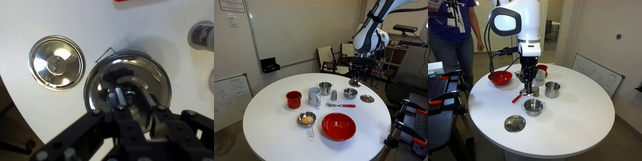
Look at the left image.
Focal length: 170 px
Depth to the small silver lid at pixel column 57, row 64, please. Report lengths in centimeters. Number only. 30.3
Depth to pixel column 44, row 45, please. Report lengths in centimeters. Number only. 29.0
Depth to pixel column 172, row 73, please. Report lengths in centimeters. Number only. 31.5
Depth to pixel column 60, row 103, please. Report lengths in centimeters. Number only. 33.8
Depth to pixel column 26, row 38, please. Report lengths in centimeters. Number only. 28.7
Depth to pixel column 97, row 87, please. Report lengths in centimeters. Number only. 19.5
